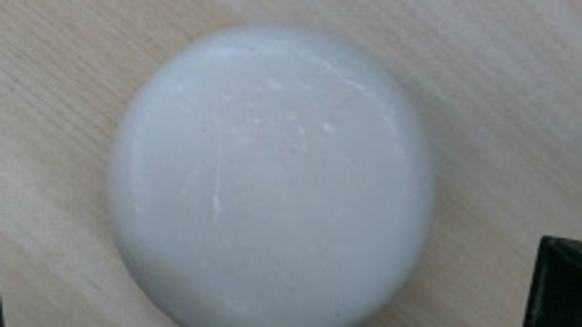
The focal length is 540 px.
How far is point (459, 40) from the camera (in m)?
0.129
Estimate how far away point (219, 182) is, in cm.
10.1
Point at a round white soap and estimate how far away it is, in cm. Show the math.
Pixel: (271, 191)
Edges: (110, 189), (432, 189)
Apparent span = 432 - 110 = 322 px
True span ≈ 6.1 cm
Distance from the camera = focal length × true span / apparent span = 540 × 6.1 / 322 = 10.2 cm
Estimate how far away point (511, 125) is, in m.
0.130
